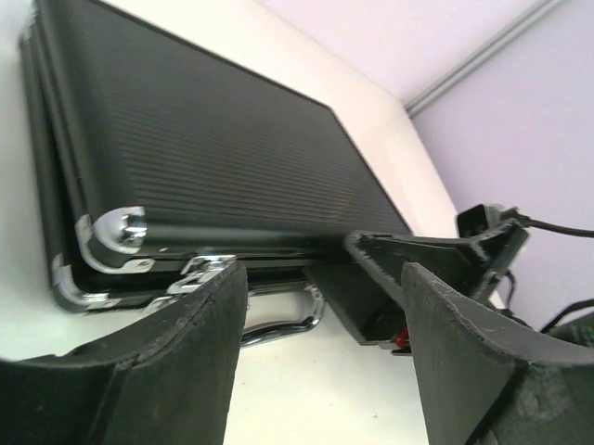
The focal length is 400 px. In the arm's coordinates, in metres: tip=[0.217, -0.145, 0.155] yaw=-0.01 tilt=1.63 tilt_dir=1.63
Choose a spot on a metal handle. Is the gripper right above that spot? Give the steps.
Metal handle: pixel (273, 331)
Where the gripper would land: (140, 387)
Offset right in the image ≈ 0.083 m
Offset up in the image ≈ 0.067 m
Image right, in the arm's axes = (cos(yaw), sin(yaw)) = (cos(-0.01), sin(-0.01)) = (1.000, -0.010)
Image up, in the arm's axes = (-sin(yaw), cos(yaw)) = (0.010, 1.000)
Move = offset right · image right + offset up · image up = 0.083 · (1.000, -0.010) + 0.067 · (0.010, 1.000) = (0.084, 0.066) m
New position = tip + move = (0.217, -0.145) + (0.084, 0.066) = (0.301, -0.079) m
Length of the move = √(0.084² + 0.066²) = 0.107 m
Lined up (within 0.02 m)? 0.107 ≥ 0.02, so no
